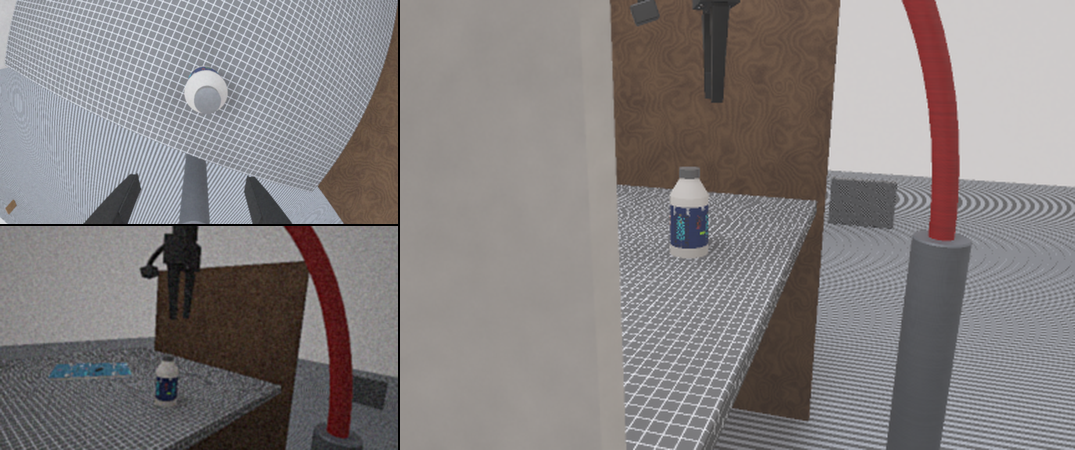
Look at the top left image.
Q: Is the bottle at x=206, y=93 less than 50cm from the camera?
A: yes
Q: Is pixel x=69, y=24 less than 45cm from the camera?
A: yes
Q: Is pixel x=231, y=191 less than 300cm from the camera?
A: yes
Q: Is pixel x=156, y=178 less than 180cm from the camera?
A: yes
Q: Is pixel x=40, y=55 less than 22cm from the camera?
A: no
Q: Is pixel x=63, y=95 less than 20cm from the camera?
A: no
